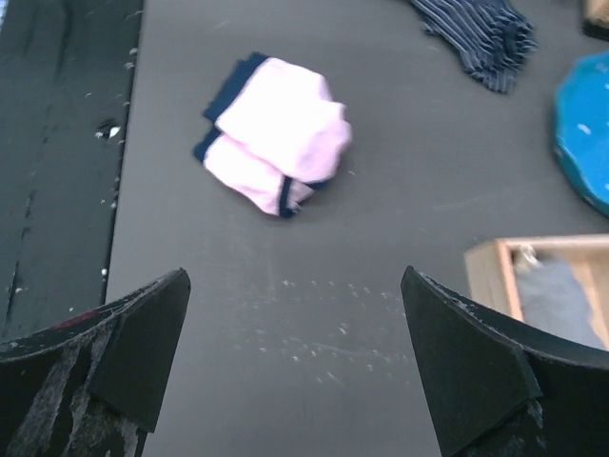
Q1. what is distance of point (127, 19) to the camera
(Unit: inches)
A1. approximately 13.6 inches

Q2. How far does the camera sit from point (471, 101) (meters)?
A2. approximately 0.361 meters

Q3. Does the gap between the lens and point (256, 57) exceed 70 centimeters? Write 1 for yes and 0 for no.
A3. 0

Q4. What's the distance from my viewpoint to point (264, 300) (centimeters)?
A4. approximately 28.5 centimeters

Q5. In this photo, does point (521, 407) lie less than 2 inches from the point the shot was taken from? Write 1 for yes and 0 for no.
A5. 0

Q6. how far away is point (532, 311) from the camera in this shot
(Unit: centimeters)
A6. approximately 25.4 centimeters

